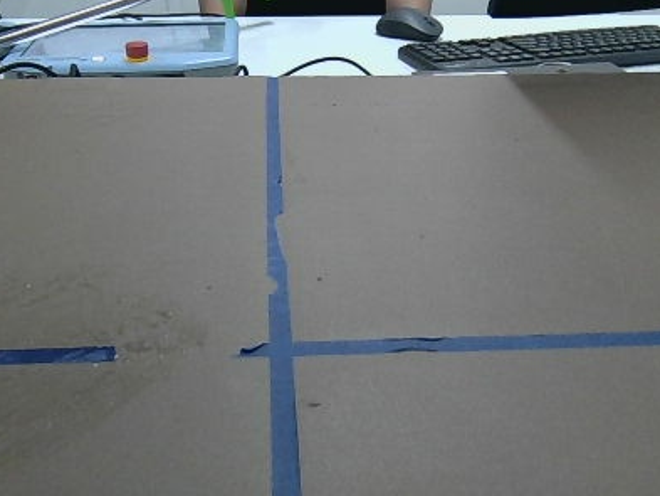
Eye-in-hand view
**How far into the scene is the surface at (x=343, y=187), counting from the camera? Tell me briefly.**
Roughly 19.1 in from the viewpoint.

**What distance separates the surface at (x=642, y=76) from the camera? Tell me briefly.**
Approximately 27.6 in.

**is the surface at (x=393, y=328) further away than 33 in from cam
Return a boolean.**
False

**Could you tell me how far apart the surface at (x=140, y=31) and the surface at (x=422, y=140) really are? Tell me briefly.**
roughly 26.8 in

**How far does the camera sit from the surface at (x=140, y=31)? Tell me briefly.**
Maybe 43.4 in.

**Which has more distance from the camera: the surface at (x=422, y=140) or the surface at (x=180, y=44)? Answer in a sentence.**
The surface at (x=180, y=44) is the farther one.

